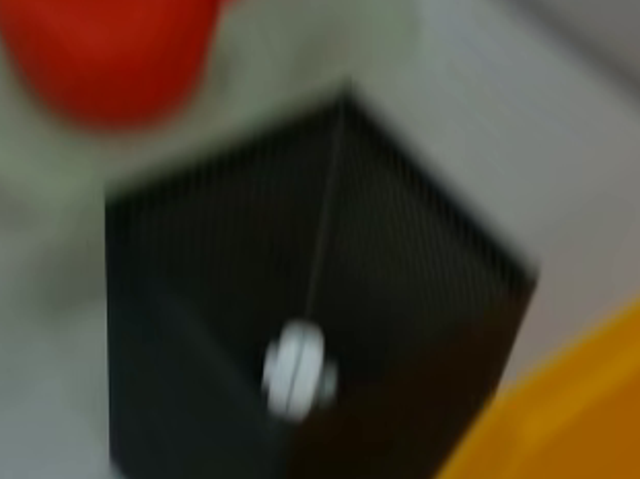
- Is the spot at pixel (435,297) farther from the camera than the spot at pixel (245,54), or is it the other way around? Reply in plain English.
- The spot at pixel (245,54) is the more distant one.
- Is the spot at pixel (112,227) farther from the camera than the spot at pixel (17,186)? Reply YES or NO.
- NO
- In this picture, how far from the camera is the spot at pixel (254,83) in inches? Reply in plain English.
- Roughly 18.4 inches.
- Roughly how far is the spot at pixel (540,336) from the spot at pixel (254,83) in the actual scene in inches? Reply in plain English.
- 5.7 inches
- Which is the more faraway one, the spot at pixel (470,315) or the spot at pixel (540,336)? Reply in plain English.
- The spot at pixel (540,336), it's more distant.
